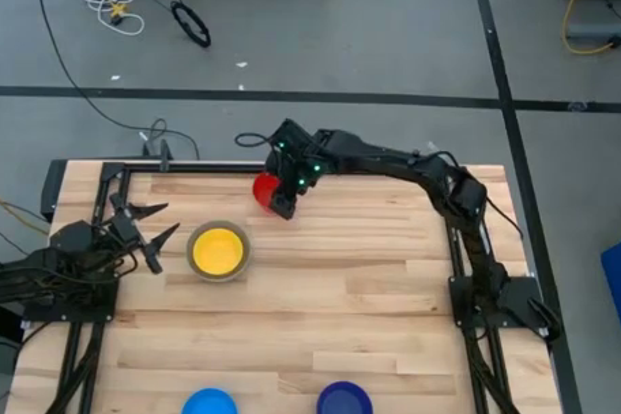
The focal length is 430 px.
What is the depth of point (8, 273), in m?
0.818
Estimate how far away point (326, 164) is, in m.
0.823
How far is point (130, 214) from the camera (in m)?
0.881
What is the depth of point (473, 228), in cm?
75.8
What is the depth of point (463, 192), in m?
0.749
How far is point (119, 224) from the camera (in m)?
0.802
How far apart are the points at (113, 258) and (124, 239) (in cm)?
8.0
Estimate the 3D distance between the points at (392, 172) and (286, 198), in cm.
25.1
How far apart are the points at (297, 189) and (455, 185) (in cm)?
32.9
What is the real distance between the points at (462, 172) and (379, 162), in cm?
14.5
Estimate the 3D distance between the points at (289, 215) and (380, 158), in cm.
24.0
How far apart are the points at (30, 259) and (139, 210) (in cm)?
22.2
